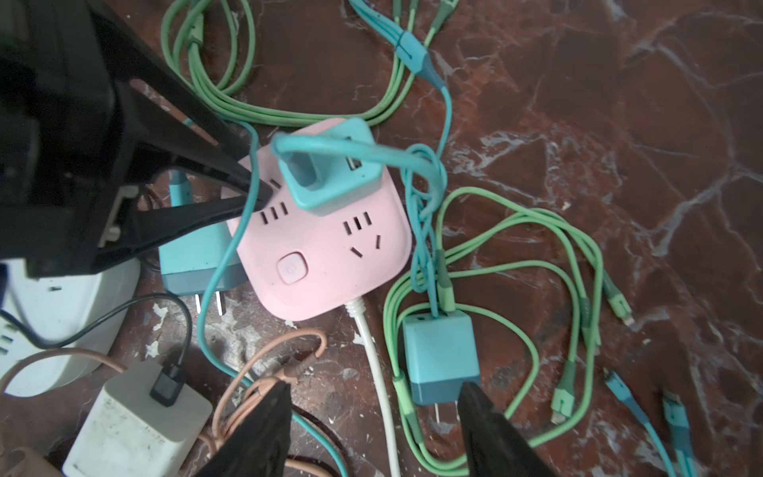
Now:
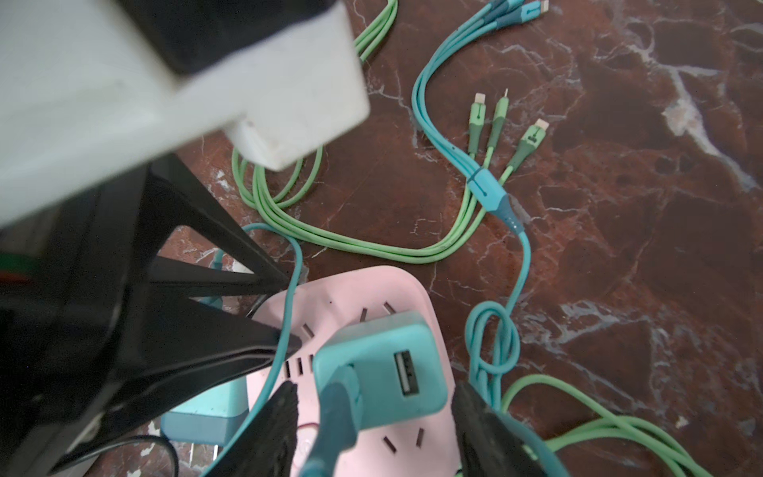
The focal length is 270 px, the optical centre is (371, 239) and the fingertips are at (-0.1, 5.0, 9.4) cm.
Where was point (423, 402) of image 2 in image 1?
[364, 173]
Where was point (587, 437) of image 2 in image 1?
[502, 227]
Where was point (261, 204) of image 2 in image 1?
[205, 92]
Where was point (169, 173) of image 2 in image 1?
[106, 12]
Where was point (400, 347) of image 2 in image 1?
[343, 135]
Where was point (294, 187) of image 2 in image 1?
[234, 73]
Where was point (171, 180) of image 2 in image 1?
[109, 19]
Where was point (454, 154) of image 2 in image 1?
[379, 22]
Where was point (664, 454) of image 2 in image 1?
[552, 224]
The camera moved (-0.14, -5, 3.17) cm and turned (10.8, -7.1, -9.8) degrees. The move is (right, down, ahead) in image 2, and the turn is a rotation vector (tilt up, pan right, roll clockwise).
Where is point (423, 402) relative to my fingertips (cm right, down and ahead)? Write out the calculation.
Same point in image 1: (364, 173)
Lens distortion: small, but non-square pixels can throw off triangulation
Estimated depth ≈ 8.1 cm
Right of the camera ≈ 1.6 cm
Down from the camera ≈ 4.6 cm
From the fingertips = (right, down, depth) - fingertips = (1.6, 4.6, 8.1) - (-0.1, 5.0, 9.4) = (1.7, -0.4, -1.3) cm
Would the fingertips close on that exact spot? yes
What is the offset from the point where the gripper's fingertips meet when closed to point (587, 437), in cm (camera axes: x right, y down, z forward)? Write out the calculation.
Same point in image 1: (502, 227)
Lens distortion: small, but non-square pixels can throw off triangulation
Estimated depth ≈ 13.4 cm
Right of the camera ≈ 10.8 cm
Down from the camera ≈ 9.2 cm
From the fingertips = (right, down, depth) - fingertips = (10.8, 9.2, 13.4) - (-0.1, 5.0, 9.4) = (10.9, 4.2, 4.0) cm
Would the fingertips close on that exact spot? no
